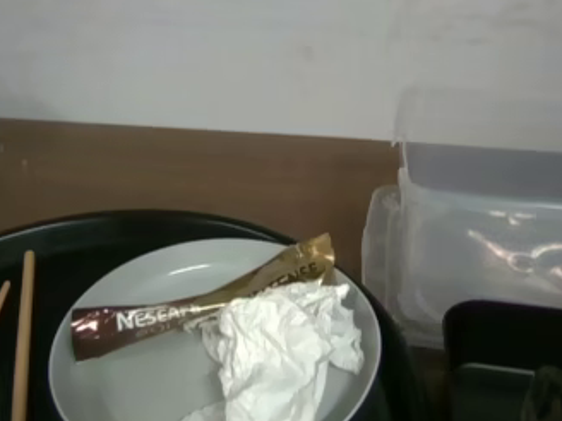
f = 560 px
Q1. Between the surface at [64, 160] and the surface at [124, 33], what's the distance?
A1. 0.157 m

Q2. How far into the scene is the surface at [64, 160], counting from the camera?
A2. 0.586 m

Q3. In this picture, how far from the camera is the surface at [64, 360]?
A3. 0.316 m

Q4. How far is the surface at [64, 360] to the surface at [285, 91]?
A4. 0.389 m

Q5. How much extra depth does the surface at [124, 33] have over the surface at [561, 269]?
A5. 0.295 m

